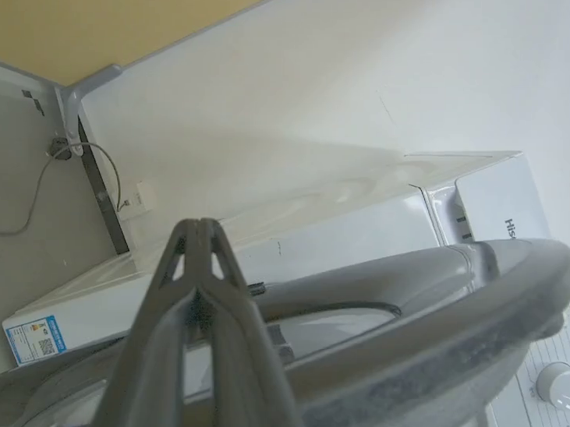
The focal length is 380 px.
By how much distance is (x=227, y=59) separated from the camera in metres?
1.072

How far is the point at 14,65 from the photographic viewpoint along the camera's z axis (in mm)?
773

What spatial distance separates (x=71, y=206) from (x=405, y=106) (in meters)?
0.916

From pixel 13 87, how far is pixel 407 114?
1013 millimetres

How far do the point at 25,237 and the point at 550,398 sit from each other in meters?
0.922

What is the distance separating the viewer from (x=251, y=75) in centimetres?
107.5

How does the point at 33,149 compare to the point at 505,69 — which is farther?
the point at 505,69

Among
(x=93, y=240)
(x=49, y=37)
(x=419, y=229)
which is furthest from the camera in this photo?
(x=93, y=240)

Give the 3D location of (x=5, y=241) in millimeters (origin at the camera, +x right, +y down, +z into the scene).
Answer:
(-562, 58, 679)

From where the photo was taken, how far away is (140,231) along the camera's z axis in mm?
1145

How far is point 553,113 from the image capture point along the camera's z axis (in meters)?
1.052

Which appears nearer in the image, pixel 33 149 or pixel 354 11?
pixel 33 149

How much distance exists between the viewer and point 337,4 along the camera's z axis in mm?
1043

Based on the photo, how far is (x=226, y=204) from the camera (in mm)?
1125

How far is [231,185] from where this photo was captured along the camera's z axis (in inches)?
43.99

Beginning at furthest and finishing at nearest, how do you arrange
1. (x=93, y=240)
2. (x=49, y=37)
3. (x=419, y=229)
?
1. (x=93, y=240)
2. (x=49, y=37)
3. (x=419, y=229)

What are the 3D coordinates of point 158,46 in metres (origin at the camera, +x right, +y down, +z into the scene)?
(-0.327, -0.440, 0.947)

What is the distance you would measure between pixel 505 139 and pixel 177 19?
2.824ft

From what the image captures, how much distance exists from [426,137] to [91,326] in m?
0.921

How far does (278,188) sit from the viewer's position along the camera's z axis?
1109mm

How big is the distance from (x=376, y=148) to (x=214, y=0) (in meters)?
0.558

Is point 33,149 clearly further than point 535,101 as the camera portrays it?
No

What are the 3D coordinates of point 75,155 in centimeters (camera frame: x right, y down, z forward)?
(-61.0, -17.1, 102.2)
